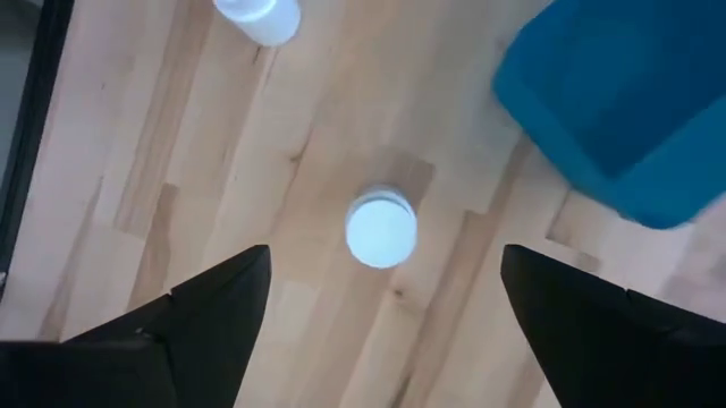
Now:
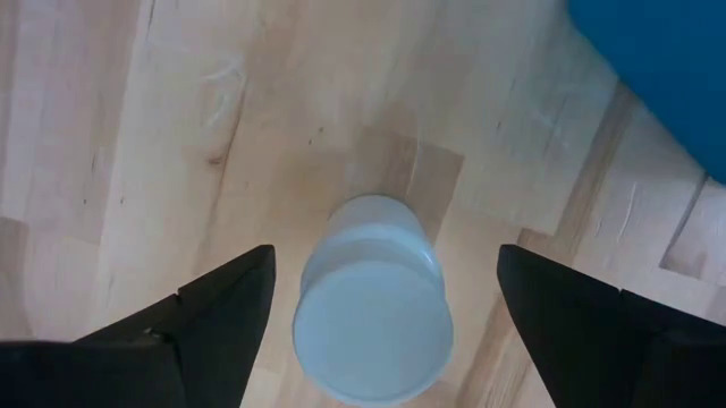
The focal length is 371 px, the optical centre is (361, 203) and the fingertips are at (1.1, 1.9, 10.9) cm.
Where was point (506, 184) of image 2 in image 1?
[459, 184]
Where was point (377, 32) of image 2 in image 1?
[390, 94]
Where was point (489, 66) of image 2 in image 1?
[451, 118]
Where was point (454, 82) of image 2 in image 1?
[432, 124]
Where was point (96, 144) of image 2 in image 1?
[226, 145]
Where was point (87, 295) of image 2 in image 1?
[208, 231]
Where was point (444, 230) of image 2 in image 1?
[422, 207]
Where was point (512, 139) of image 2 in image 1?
[463, 159]
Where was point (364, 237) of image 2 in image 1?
[381, 196]
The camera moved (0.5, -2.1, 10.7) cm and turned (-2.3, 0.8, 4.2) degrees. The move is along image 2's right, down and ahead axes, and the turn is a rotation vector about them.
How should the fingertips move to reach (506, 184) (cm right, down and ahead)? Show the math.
In image 1: (459, 184)
Lens distortion: small
With the camera's turn undone = (459, 184) rotated by (2.3, -0.8, -4.2) degrees = (452, 162)
Disparity in x = 452 − 506 = -54 px
Pixels from centre = 452 − 361 = 91 px
Depth = (focal length × move right − pixels from centre × move ahead) ÷ disparity = (371 × 0.5 − 91 × 10.7) ÷ (-54) = (185.5 − 973.7) ÷ (-54) = -788.2 ÷ (-54) = 14.6 cm
Right of the camera = (x − centre x) × depth ÷ focal length = (506 − 361) × 14.6 ÷ 371 = 5.7 cm
Down from the camera = (y − centre y) × depth ÷ focal length = (184 − 203) × 14.6 ÷ 371 = -0.7 cm
Offset = (right, down, depth) − fingertips = (5.7, -0.7, 14.6) − (1.1, 1.9, 10.9) = (4.6, -2.6, 3.7) cm
Between the fingers? no
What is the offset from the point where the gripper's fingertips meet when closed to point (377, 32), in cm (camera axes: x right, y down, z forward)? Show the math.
In image 1: (390, 94)
Lens distortion: small
With the camera's turn undone = (390, 94) rotated by (2.3, -0.8, -4.2) degrees = (376, 76)
Disparity in y = 76 − 32 = 44 px
Pixels from centre = 76 − 203 = -127 px
Depth = (focal length × move down − pixels from centre × move ahead) ÷ disparity = (371 × (-2.1) − (-127) × 10.7) ÷ 44 = (-779.1 − (-1358.9)) ÷ 44 = 579.8 ÷ 44 = 13.2 cm
Right of the camera = (x − centre x) × depth ÷ focal length = (377 − 361) × 13.2 ÷ 371 = 0.6 cm
Down from the camera = (y − centre y) × depth ÷ focal length = (32 − 203) × 13.2 ÷ 371 = -6.1 cm
Offset = (right, down, depth) − fingertips = (0.6, -6.1, 13.2) − (1.1, 1.9, 10.9) = (-0.5, -8.0, 2.3) cm
Between the fingers? no
